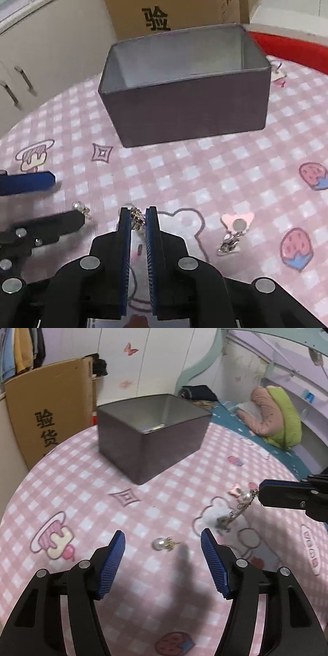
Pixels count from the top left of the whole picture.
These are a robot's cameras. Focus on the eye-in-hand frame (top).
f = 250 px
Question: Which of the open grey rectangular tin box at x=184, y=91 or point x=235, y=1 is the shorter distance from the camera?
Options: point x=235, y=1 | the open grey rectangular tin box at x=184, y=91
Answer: the open grey rectangular tin box at x=184, y=91

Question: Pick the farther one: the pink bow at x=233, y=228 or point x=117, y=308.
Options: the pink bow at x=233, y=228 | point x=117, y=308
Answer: the pink bow at x=233, y=228

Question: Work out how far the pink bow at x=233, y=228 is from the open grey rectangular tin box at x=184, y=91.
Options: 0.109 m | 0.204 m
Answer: 0.109 m

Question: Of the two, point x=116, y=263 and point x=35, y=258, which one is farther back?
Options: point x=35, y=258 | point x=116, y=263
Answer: point x=35, y=258

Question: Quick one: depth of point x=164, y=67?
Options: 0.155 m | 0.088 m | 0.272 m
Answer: 0.272 m

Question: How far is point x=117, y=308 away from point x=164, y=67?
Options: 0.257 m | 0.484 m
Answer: 0.257 m

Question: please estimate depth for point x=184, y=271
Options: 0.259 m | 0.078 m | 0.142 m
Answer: 0.078 m

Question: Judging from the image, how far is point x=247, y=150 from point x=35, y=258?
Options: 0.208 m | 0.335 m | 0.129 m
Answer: 0.208 m

